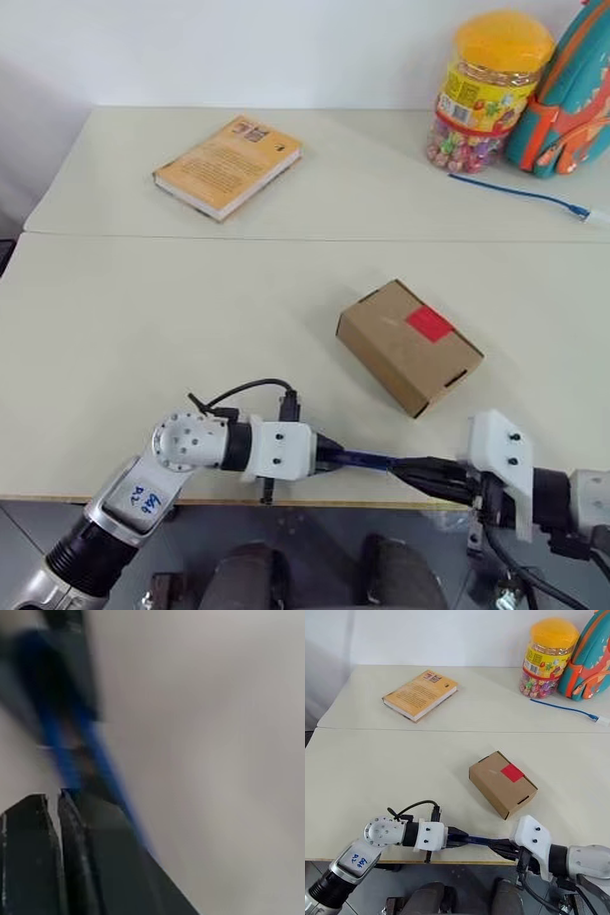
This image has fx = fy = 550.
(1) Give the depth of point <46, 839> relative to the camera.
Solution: 71 millimeters
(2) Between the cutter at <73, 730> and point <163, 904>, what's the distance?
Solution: 97 millimeters
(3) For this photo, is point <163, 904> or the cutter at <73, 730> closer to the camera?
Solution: Point <163, 904>
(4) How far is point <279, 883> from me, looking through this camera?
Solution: 157 millimeters
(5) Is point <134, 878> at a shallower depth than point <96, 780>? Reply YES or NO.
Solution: YES
